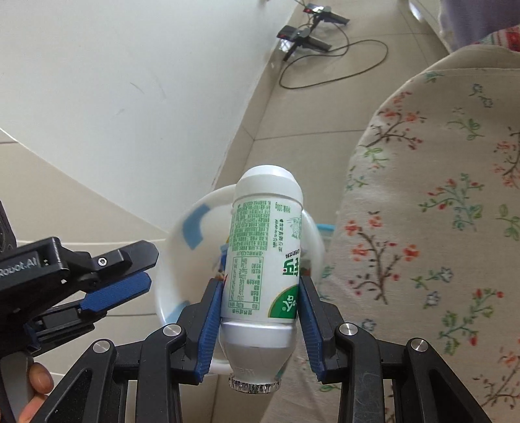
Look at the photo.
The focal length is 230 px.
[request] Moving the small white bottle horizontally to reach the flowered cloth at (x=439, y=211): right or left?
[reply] right
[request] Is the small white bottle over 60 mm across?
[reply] no
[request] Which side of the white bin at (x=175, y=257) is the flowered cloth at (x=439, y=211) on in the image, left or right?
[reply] right
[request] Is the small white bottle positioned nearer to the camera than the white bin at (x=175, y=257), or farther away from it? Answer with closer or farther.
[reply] closer
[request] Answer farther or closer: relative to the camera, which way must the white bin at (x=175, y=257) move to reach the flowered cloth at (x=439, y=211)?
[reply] closer
